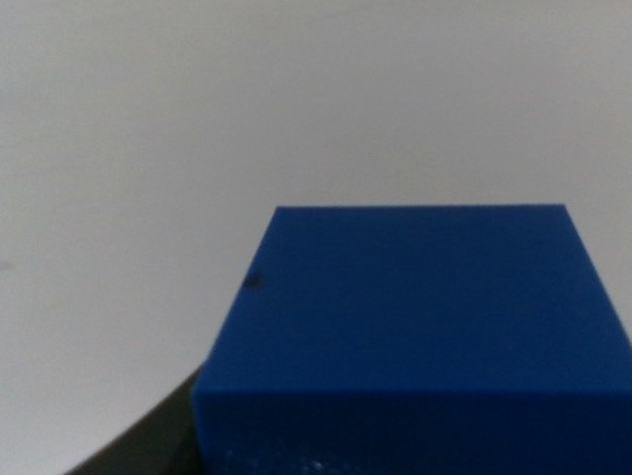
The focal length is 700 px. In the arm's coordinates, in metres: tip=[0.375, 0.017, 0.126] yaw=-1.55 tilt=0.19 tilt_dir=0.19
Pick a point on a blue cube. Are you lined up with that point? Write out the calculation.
Blue cube: pixel (425, 330)
Spot straight below the gripper: (412, 397)
Offset right in the image: about 0.001 m
Offset up in the image: about 0.015 m
Image right, in the arm's axes = (cos(yaw), sin(yaw)) = (cos(-1.55), sin(-1.55)) = (0.021, -1.000)
Image up, in the arm's axes = (-sin(yaw), cos(yaw)) = (1.000, 0.021)
Move = offset right * image right + offset up * image up = 0.001 * (0.021, -1.000) + 0.015 * (1.000, 0.021) = (0.015, -0.001) m
New position = tip + move = (0.375, 0.017) + (0.015, -0.001) = (0.390, 0.016) m
Length of the move = sqrt(0.015^2 + (-0.001)^2) = 0.015 m
Lined up (within 0.02 m)? 0.015 < 0.02, so yes
